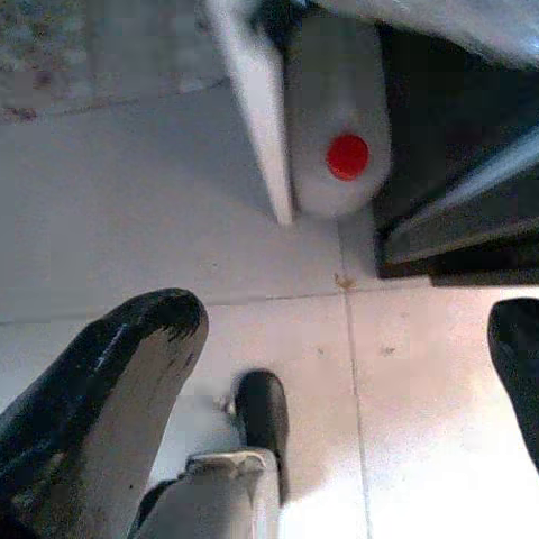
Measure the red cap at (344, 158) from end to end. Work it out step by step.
Real size ≈ 4.5 cm
Edges: (331, 172), (363, 140)
Size in pixels = √((363 - 331)² + (172 - 140)²) = 45 px
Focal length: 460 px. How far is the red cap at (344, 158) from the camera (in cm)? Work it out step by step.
Distance = focal length · real size / size in pixels = 460 · 4.5 / 45 = 46.0 cm
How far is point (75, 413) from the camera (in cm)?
6.0
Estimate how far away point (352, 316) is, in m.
0.669
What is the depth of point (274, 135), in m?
0.303
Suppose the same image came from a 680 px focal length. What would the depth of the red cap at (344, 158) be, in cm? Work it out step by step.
Distance = focal length · real size / size in pixels = 680 · 4.5 / 45 = 68.0 cm
